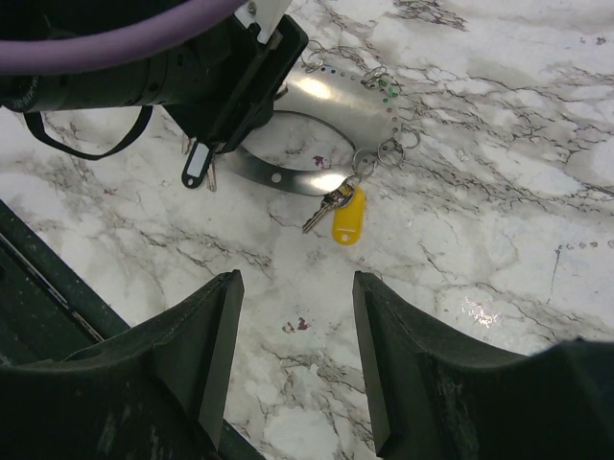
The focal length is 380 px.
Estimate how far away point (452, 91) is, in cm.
31.1
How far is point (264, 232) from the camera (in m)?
0.313
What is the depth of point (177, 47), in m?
0.182
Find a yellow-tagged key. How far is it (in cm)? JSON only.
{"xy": [348, 216], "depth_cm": 30.1}
